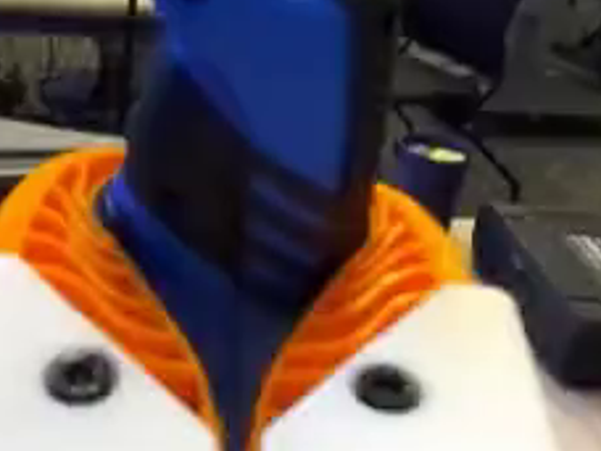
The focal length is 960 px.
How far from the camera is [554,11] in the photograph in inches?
172.63

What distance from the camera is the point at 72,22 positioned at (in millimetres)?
2236

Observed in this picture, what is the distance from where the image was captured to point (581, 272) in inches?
34.43

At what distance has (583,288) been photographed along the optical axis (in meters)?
0.84

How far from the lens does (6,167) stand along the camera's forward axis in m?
0.30

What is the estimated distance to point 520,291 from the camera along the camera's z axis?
893mm

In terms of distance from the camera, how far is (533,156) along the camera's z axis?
3997 mm

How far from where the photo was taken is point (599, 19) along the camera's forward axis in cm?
512.1

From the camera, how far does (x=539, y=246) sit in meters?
0.91
